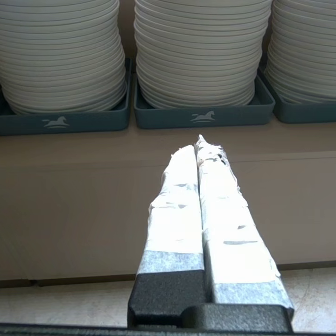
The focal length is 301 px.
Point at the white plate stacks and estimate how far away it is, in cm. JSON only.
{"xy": [198, 51], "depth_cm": 46.7}
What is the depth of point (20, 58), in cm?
46.1
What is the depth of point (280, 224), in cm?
60.3
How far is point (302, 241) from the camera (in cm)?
64.5
